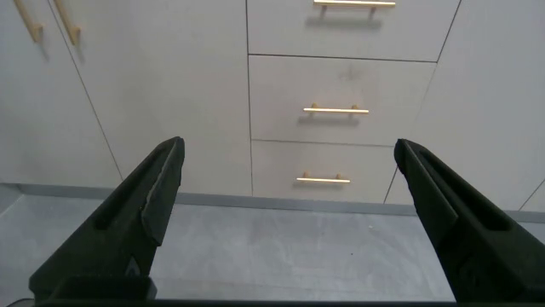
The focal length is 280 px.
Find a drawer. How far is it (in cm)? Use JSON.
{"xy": [294, 82], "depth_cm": 63.9}
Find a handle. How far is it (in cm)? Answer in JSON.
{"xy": [72, 30], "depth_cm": 58.7}
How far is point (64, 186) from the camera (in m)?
0.96
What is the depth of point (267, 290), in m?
0.72
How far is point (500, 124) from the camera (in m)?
0.69
